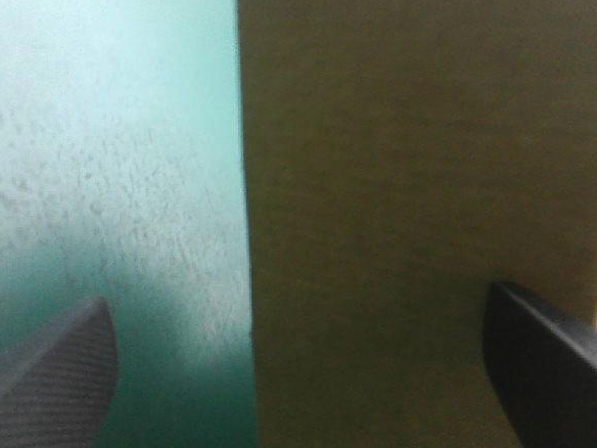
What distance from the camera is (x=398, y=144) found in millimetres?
124

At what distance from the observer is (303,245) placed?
0.141 meters

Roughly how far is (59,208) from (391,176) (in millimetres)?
242

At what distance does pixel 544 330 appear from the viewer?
96 mm

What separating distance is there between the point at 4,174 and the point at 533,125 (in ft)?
0.899

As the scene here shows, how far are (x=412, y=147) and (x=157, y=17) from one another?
0.412 metres

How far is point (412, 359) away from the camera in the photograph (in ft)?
0.451

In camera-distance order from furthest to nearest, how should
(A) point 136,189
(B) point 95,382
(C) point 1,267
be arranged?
(A) point 136,189
(C) point 1,267
(B) point 95,382

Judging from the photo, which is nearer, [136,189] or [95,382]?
[95,382]

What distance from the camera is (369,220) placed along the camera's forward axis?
0.132 m

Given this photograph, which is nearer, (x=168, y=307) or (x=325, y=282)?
(x=325, y=282)

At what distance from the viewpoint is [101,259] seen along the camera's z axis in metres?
0.314

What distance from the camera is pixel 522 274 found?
0.120 metres

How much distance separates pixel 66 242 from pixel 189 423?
0.135 meters

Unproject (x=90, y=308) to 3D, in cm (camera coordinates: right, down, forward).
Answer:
(-4.4, 1.8, 10.8)

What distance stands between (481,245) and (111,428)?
0.237 meters

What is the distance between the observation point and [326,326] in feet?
0.475

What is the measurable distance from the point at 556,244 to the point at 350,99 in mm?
58

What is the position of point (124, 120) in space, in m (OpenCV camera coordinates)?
(-0.130, -0.078, 0.374)

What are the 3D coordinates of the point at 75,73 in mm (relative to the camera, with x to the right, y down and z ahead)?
(-157, -106, 350)

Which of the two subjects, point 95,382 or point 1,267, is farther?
point 1,267

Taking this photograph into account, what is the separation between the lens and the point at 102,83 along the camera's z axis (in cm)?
37.0

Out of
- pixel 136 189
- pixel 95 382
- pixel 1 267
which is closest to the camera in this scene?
pixel 95 382
